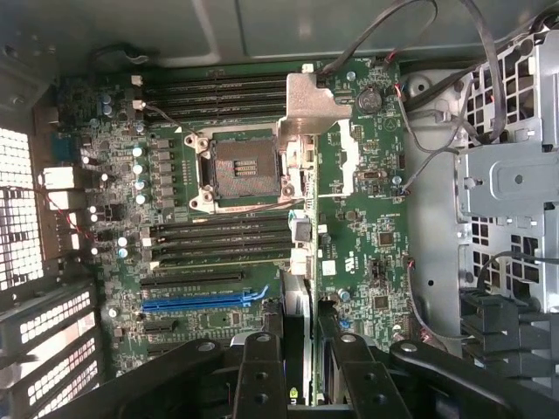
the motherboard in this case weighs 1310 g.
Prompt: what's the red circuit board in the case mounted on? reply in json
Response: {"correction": "the circuit board is green, not red", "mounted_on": "the inside of a grey metal computer case"}

Prompt: The point at (25,380) or the empty processor socket located at (240,171): which one is farther away from the camera? Reply in plain English.
Response: Of the point at (25,380) and the empty processor socket located at (240,171), the one with the larger depth is the empty processor socket located at (240,171).

Prompt: Depth ordering question: the spot located at (512,184) in front of the spot located at (295,335) relative to the camera? Return a boolean.
Response: false

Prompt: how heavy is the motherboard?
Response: 1310 g

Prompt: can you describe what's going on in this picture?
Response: it's a look down into an open computer case with a big green motherboard, a square socket, rows of long black slots and a blue slot. a black gripper reaches in from the bottom, holding a thin board upright over the motherboard. cables run along the right side, next to some perforated metal.

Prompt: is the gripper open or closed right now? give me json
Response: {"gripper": "closed", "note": "the fingers are closed around a thin upright board"}

Prompt: Under 49 cm from the camera, the point at (362,74)? Return a boolean.
Response: true

